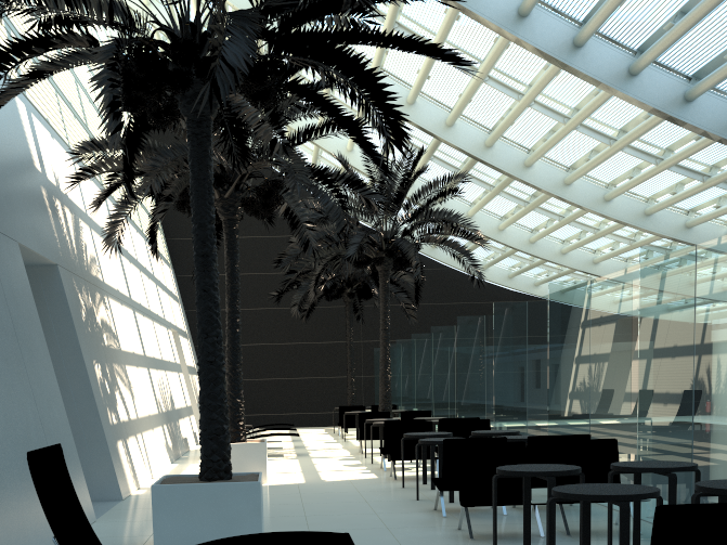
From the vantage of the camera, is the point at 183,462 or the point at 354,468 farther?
the point at 183,462

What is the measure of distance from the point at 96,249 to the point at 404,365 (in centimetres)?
1103

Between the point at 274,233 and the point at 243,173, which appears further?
the point at 274,233

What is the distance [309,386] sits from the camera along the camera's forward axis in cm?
3353

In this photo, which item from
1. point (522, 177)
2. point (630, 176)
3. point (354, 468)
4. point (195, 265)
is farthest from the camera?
point (522, 177)

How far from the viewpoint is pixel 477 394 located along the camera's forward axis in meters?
17.2

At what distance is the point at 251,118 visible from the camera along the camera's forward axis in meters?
11.1

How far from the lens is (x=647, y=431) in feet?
28.6

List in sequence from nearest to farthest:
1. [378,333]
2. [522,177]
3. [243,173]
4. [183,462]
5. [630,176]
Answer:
[243,173] → [183,462] → [630,176] → [522,177] → [378,333]

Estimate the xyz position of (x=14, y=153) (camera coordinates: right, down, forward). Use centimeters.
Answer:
(-433, -146, 1213)

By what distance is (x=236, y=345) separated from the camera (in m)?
14.8

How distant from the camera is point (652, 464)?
7.87 metres

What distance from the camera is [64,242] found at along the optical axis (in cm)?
1377

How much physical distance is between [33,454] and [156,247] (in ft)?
35.7

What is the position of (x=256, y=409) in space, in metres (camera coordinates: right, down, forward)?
(-3.78, 4.73, 33.27)

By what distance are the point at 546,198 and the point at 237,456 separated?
39.1ft

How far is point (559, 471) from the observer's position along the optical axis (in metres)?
7.49

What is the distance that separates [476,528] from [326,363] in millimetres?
24357

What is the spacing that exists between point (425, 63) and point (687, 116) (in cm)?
543

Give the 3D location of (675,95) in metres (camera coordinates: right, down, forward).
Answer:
(4.77, -2.59, 15.95)

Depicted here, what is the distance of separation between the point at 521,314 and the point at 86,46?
25.6ft

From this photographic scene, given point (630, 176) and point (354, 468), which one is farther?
point (630, 176)

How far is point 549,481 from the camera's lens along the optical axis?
742cm
